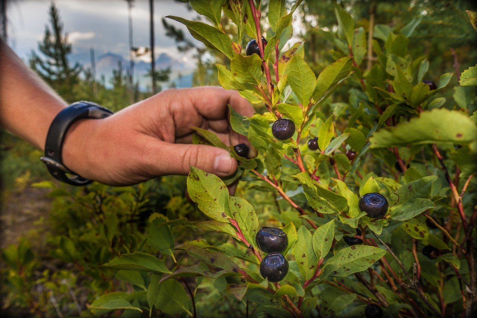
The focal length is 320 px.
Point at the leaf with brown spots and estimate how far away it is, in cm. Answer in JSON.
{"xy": [352, 260], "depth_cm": 16.4}
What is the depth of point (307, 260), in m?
0.171
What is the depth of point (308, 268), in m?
0.170
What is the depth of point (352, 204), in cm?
17.6
